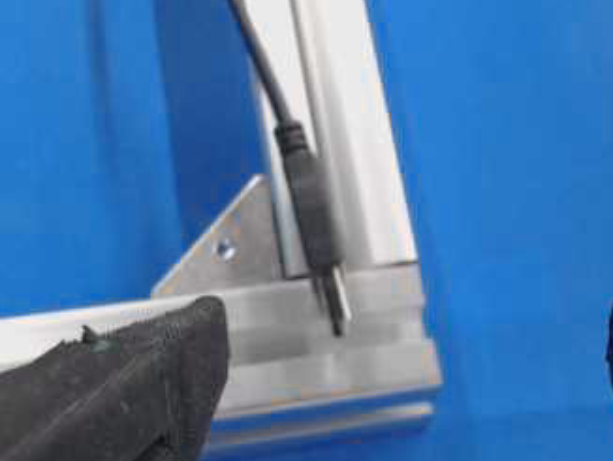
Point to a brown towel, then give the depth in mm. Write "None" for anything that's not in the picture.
None
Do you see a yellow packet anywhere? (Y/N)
N
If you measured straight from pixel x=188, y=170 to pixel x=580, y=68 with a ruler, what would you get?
My estimate is 106mm.
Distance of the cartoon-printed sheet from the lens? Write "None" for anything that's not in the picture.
None
